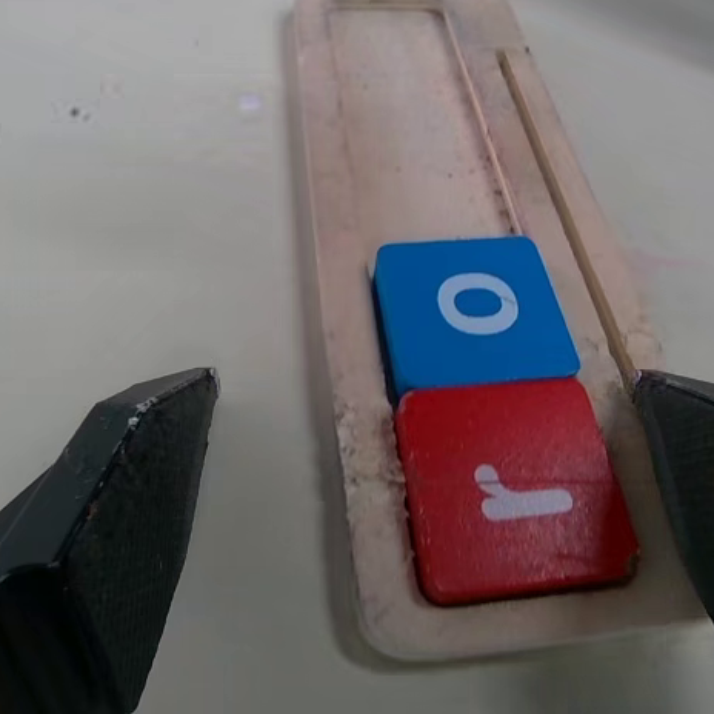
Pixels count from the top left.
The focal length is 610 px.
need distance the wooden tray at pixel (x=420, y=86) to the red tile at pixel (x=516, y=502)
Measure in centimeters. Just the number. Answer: 11.0
